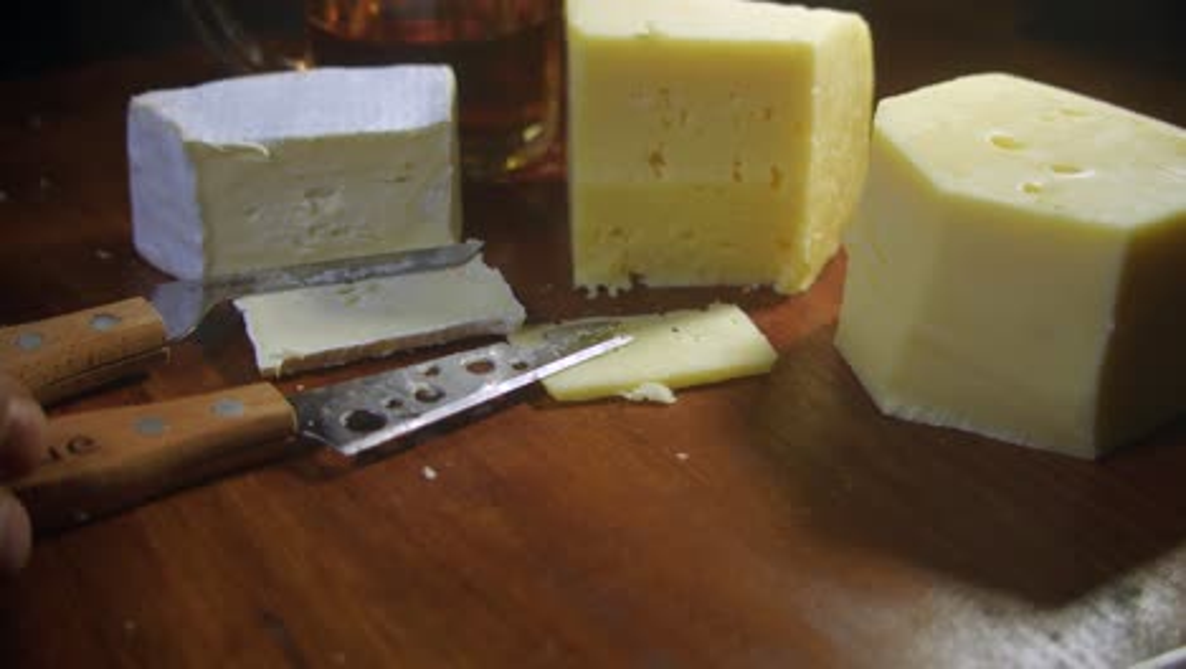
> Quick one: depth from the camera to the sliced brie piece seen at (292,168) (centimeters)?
About 66.0 centimeters from the camera.
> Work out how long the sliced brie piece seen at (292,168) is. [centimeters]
Best guess, 10.9 centimeters.
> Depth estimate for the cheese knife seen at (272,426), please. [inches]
Somewhere near 22.6 inches.
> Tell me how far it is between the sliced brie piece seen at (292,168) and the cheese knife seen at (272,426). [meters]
Just about 0.119 meters.
